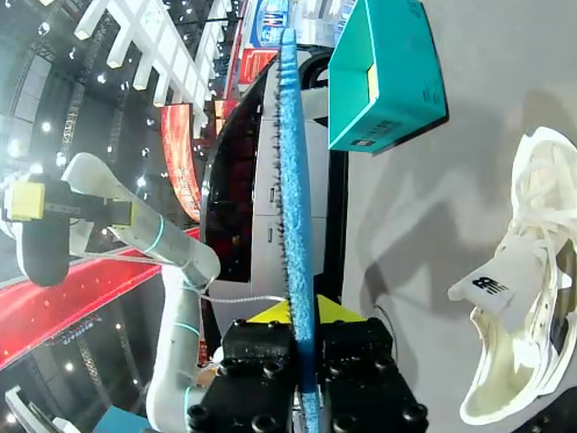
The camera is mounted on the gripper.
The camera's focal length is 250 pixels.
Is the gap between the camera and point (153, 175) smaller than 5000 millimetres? No
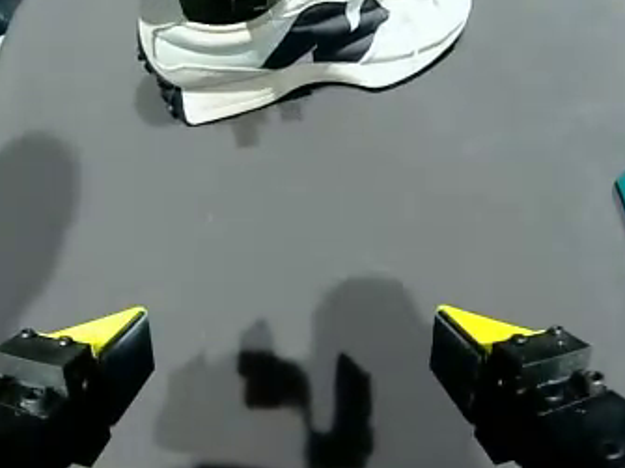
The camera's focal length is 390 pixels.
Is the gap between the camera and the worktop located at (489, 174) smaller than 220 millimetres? No
